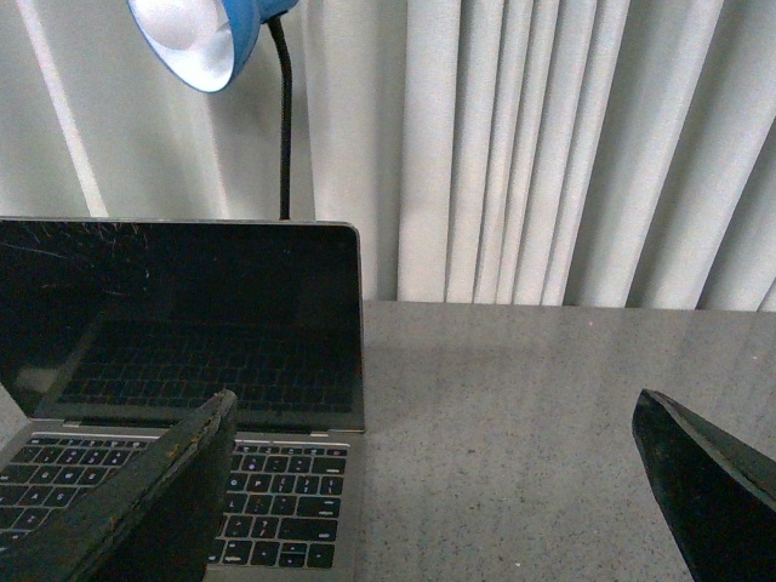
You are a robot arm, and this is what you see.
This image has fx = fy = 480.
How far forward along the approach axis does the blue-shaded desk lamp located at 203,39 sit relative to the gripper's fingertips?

approximately 33.6 centimetres

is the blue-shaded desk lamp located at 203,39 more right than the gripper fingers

no

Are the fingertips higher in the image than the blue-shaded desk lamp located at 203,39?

no

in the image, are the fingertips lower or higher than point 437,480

higher

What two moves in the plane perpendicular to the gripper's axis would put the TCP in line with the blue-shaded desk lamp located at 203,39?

left: 15.0 centimetres and up: 5.7 centimetres

